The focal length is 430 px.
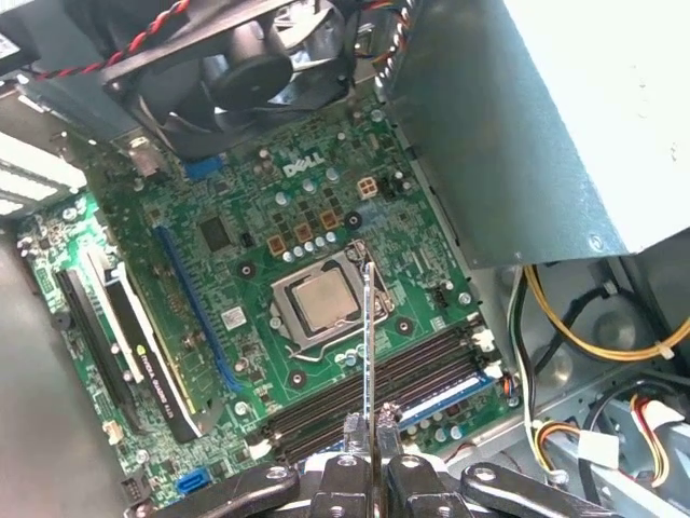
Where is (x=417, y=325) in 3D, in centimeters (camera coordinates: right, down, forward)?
(4.8, 3.9, 27.5)

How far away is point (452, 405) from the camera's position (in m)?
0.266

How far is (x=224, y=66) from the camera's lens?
16.1 centimetres

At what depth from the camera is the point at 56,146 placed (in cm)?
20.8

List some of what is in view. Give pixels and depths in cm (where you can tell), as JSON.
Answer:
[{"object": "ram", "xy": [369, 345]}, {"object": "processor socket", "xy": [321, 303], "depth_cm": 26.6}, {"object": "black expansion card", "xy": [135, 345], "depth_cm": 19.6}, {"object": "blue strip", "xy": [441, 398], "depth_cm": 25.0}, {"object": "fan", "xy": [249, 65], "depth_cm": 16.2}, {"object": "grey power supply", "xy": [561, 120], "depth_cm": 14.0}]

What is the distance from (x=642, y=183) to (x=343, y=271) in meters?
0.165

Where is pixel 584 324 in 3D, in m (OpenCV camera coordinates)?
(0.166, 0.041, 0.292)

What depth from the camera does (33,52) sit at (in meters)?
0.133

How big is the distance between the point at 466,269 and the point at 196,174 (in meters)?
0.187

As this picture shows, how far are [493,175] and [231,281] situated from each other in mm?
166

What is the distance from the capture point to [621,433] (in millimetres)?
274

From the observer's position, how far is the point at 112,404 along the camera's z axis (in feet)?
0.856

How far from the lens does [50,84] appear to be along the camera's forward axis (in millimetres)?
168

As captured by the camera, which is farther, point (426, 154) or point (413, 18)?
point (426, 154)

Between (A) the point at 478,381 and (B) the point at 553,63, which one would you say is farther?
(A) the point at 478,381

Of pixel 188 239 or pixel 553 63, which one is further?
pixel 188 239

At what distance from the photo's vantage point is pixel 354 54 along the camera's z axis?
0.638ft

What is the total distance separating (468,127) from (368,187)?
8.0 centimetres
